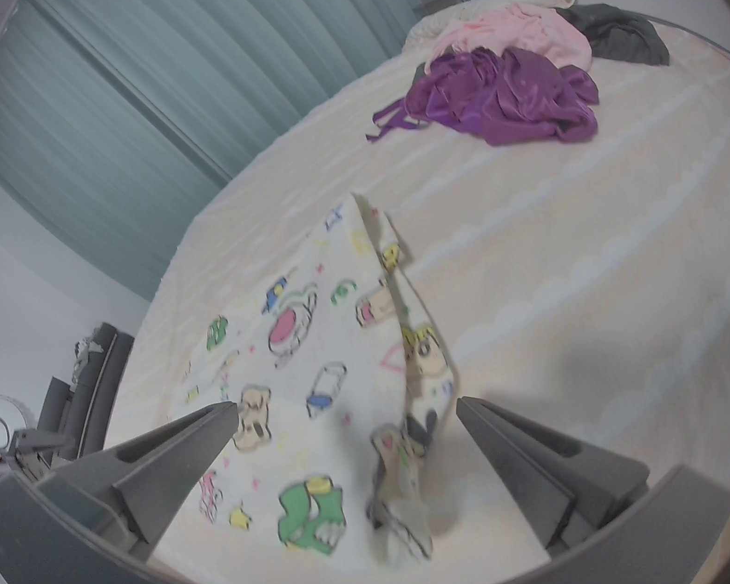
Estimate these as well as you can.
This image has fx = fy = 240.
Q1. Depth reading at point (453, 262)? Use a full sentence.
A1. Looking through the camera, point (453, 262) is about 17.8 centimetres away.

Q2. I need to know which of point (314, 370) and point (350, 131) is farther from the camera. Use a full sentence.
A2. Between point (314, 370) and point (350, 131), the greater distance from the camera belongs to point (350, 131).

Q3. So which is further, point (159, 113) or point (420, 108)? Use a full sentence.
A3. Of point (159, 113) and point (420, 108), the one with the larger depth is point (159, 113).

